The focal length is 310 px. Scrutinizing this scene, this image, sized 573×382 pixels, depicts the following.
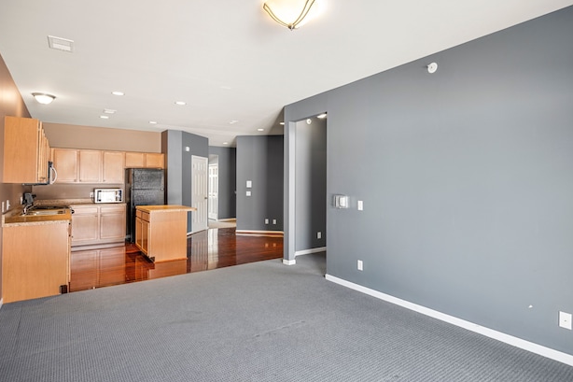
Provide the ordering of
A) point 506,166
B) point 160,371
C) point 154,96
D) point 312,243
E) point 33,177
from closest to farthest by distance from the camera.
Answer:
point 160,371 → point 506,166 → point 33,177 → point 154,96 → point 312,243

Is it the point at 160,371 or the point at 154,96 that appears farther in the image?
the point at 154,96

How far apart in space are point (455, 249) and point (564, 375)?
1119 mm

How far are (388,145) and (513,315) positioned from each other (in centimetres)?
196

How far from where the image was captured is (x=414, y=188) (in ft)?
10.7

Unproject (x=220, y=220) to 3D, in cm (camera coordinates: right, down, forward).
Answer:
(-231, 105, 1095)

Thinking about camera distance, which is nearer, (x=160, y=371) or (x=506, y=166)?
(x=160, y=371)

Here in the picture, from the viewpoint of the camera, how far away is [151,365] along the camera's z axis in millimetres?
2253

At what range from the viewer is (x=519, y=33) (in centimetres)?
250

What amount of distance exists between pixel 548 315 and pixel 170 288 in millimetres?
3854

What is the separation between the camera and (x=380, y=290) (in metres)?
3.62

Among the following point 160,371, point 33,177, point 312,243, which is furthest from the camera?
point 312,243

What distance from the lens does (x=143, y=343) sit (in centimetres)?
258

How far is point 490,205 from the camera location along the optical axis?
269 centimetres

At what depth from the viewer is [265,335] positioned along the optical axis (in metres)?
2.71

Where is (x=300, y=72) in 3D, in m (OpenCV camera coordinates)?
(0.17, -1.37, 3.59)

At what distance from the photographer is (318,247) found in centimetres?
613

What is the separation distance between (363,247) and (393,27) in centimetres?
241

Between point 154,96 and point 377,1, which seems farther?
point 154,96

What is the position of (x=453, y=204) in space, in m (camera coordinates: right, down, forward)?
(1.59, 0.12, 2.95)

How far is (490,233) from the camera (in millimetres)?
2686

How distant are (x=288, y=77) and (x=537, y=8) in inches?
92.4

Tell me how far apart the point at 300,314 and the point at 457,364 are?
4.68 feet
